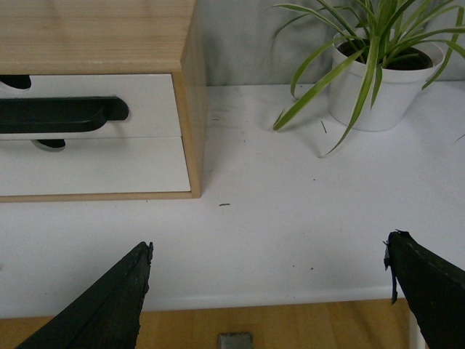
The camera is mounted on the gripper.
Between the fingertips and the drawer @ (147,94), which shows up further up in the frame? the drawer @ (147,94)
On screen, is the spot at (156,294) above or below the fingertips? below
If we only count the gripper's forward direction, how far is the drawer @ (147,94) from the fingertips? 8.9 in
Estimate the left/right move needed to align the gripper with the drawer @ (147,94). left by 3.8 in
